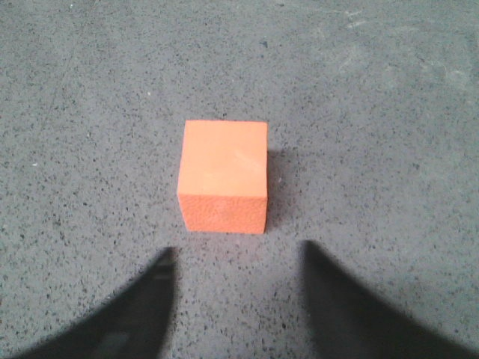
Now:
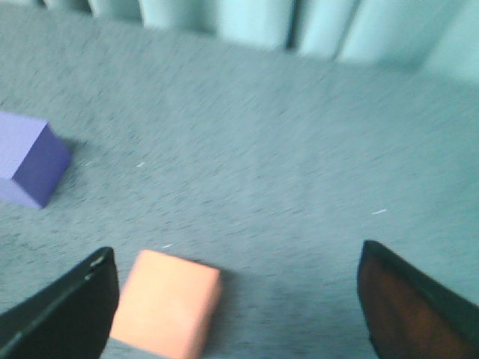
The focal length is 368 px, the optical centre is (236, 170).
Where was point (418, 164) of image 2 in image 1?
[188, 54]
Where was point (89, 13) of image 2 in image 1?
out of view
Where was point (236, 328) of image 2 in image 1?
out of view
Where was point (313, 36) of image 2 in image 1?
out of view
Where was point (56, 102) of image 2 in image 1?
out of view
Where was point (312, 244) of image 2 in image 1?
[75, 133]
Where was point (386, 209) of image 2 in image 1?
[153, 94]
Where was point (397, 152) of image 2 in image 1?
[170, 47]
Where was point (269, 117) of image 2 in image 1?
[46, 37]
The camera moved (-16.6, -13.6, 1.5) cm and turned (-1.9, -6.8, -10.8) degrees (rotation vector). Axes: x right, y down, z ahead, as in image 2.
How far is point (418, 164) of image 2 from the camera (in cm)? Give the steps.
Match in image 1: (188, 54)
Lens distortion: small
Without the rotation = (188, 54) rotated by (1.9, 6.8, 10.8) degrees = (255, 38)
Disparity in x = 255 − 418 = -163 px
Pixels from centre = 255 − 236 = 19 px
Depth = (focal length × move right − pixels from centre × move ahead) ÷ disparity = (368 × (-16.6) − 19 × 1.5) ÷ (-163) = (-6108.8 − 28.5) ÷ (-163) = -6137.3 ÷ (-163) = 37.7 cm
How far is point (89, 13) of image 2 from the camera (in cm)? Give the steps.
Match in image 1: out of view, so can't triangulate
Depth by eye ≈ 51.0 cm
